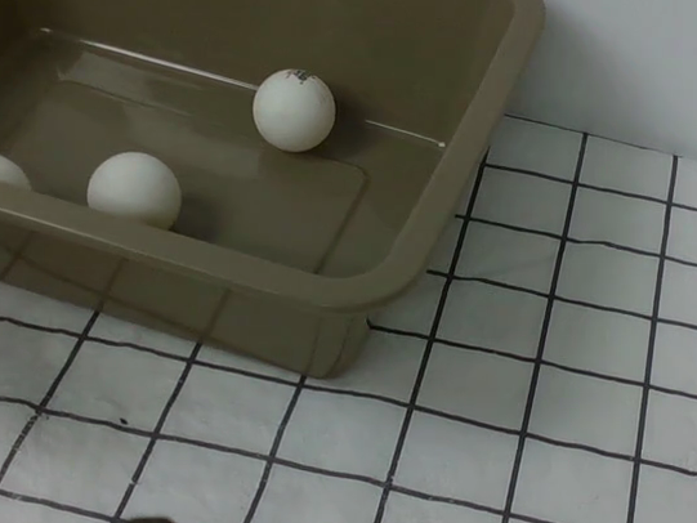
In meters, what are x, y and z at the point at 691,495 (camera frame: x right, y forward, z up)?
(0.138, 0.461, -0.095)

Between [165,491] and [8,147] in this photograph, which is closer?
[165,491]

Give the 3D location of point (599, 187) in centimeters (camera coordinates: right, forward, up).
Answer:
(12.8, 58.8, 3.8)

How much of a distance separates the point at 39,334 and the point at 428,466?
0.177 metres

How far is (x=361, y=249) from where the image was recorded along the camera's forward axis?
1.811 ft

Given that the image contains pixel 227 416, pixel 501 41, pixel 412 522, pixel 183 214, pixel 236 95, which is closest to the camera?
pixel 412 522

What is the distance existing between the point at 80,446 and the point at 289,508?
0.088 meters

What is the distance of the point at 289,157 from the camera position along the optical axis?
0.595 metres

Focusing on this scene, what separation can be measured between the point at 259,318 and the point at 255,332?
16 mm

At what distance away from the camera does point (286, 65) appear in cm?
61.7

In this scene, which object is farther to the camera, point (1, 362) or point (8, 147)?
point (8, 147)

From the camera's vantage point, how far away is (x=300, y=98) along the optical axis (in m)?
0.574

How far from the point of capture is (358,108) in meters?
0.616

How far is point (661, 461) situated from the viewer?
1.553ft

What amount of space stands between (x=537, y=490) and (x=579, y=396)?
0.174 feet

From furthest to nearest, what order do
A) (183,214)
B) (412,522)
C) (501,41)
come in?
1. (183,214)
2. (501,41)
3. (412,522)

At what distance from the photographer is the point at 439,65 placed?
0.581 meters

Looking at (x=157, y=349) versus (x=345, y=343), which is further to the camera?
(x=157, y=349)

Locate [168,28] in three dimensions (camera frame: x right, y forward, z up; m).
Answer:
(-0.094, 0.631, 0.123)

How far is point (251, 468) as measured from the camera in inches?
18.35

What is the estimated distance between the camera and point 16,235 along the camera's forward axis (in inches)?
18.92

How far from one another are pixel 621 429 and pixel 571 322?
2.42 inches
